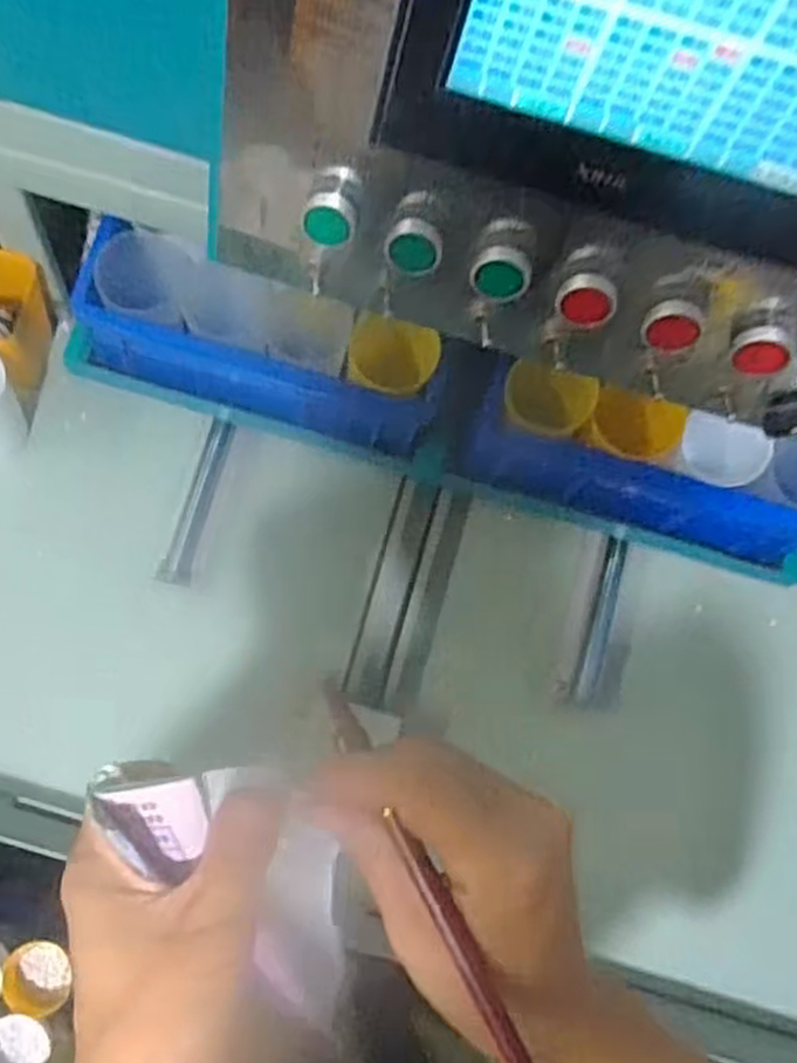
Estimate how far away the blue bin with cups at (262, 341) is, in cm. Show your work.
Endpoints: (75, 284), (455, 419)
True size ≈ 31.2 cm
Size in pixels = sqrt((455 - 75)^2 + (419 - 284)^2) = 403 px
Focal length ≈ 850 px
Distance = focal length * true size / size in pixels = 850 * 31.2 / 403 = 65.8 cm
